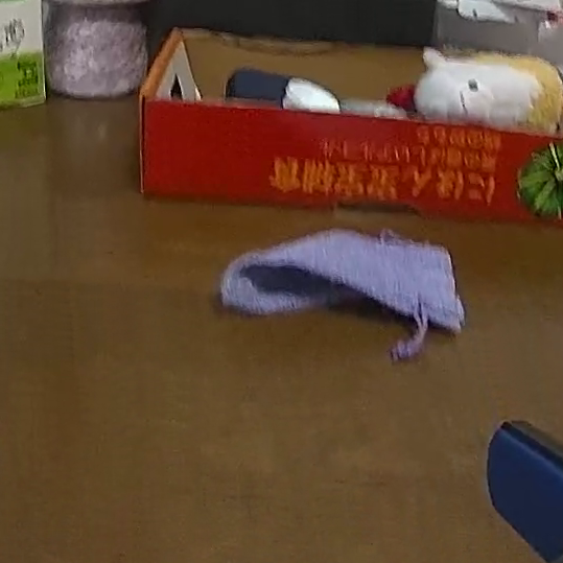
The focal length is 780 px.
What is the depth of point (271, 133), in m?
0.503
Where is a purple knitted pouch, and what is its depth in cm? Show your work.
Location: (342, 283)
Opposite edges: (245, 253), (465, 316)
Apparent size = sqrt((465 - 245)^2 + (316 - 253)^2) = 229 px
Real size: about 12.0 cm
Distance = focal length * real size / apparent size = 780 * 12.0 / 229 = 40.9 cm
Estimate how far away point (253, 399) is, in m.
0.340
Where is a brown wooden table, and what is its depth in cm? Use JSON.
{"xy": [37, 273], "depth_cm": 42.9}
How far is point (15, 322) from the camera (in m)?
0.383
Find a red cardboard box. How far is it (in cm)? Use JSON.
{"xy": [376, 168], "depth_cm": 51.3}
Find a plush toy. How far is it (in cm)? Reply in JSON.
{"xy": [491, 87], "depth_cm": 50.0}
